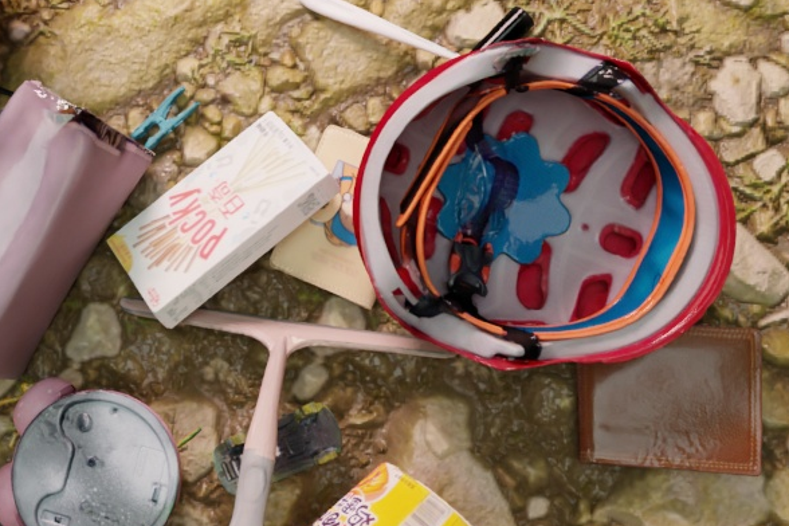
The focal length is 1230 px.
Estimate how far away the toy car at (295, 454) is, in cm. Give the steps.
Edge pixels: (215, 474), (339, 424)
Actual size ≈ 9.3 cm
Size in the image = √((339 − 215)² + (474 − 424)²) = 134 px
Depth = focal length × actual size / size in the image = 1230 × 9.3 / 134 = 85.4 cm
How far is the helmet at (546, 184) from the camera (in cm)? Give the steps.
Edge pixels: (353, 203), (734, 203)
Actual size ≈ 25.3 cm
Size in the image = 734 − 353 = 381 px
Depth = focal length × actual size / size in the image = 1230 × 25.3 / 381 = 81.7 cm
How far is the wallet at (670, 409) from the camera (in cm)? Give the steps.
Edge pixels: (577, 400), (761, 400)
Actual size ≈ 12.6 cm
Size in the image = 761 − 577 = 184 px
Depth = focal length × actual size / size in the image = 1230 × 12.6 / 184 = 84.2 cm
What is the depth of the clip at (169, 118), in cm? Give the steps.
Edge pixels: (130, 138), (185, 86)
Actual size ≈ 5.6 cm
Size in the image = √((185 − 130)² + (138 − 86)²) = 76 px
Depth = focal length × actual size / size in the image = 1230 × 5.6 / 76 = 90.6 cm
